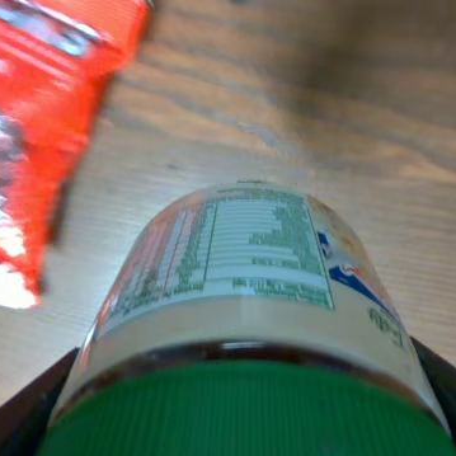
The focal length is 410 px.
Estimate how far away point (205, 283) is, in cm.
6.8
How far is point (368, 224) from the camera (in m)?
0.220
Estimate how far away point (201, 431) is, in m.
0.048
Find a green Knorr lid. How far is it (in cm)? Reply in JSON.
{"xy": [240, 408], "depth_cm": 5.0}
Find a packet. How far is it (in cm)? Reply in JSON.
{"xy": [31, 52], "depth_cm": 19.3}
